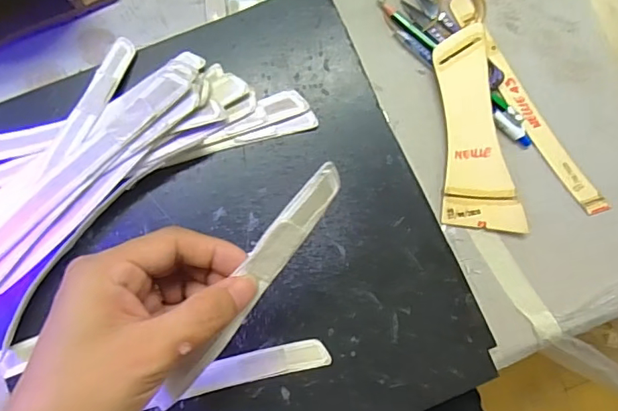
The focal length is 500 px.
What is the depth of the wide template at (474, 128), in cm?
38.8
